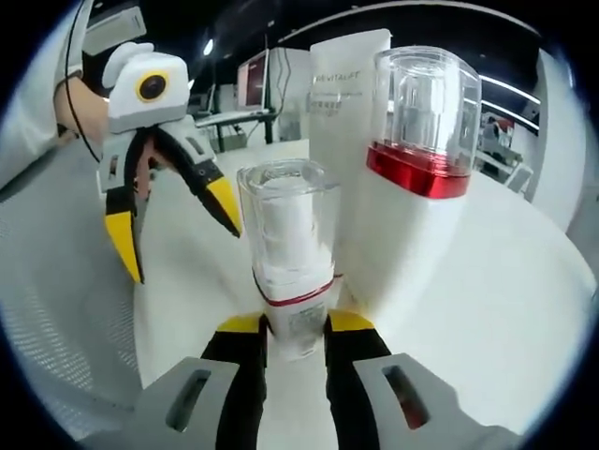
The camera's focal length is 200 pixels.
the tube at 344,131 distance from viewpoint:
9.1 cm
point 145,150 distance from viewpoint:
14.0 cm
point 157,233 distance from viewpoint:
23.9 cm
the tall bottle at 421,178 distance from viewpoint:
5.1 cm
